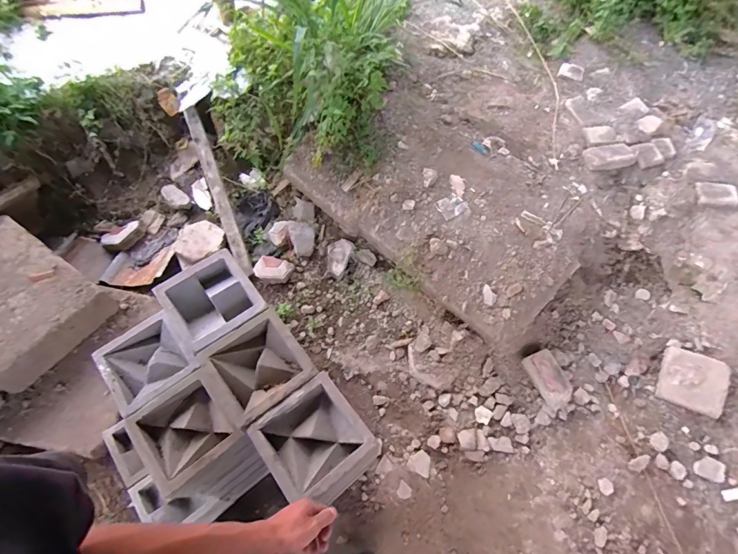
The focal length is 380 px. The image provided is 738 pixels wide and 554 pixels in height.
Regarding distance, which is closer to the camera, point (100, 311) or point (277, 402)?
point (277, 402)

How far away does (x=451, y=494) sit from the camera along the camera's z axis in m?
1.318

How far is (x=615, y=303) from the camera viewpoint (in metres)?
1.551

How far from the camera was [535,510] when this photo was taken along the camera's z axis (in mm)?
1290

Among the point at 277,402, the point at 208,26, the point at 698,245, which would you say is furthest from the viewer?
the point at 208,26

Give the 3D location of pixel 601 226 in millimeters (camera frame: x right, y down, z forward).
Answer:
(915, -197, 1509)

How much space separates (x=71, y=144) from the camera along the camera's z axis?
1.485 meters

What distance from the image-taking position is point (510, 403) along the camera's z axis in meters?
1.438

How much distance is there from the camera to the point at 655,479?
1.314m

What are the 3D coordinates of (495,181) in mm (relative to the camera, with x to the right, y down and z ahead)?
(493, -372, 1500)

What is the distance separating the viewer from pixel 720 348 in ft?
4.624

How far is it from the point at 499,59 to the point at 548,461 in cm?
186.7

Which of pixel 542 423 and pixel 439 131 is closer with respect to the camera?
pixel 542 423

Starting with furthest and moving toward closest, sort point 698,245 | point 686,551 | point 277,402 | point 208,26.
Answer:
point 208,26 > point 698,245 > point 686,551 > point 277,402

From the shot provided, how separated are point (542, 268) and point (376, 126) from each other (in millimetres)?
851

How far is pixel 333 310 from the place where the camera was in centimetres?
159.2

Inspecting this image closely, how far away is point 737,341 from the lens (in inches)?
54.96

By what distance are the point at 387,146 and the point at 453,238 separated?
0.447 meters

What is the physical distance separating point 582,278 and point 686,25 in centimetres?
143.1

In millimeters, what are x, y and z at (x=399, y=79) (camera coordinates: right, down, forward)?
(138, -892, 1730)

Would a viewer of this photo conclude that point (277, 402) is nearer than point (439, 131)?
Yes

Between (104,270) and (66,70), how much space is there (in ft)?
2.565

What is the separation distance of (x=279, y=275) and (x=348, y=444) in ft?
3.038
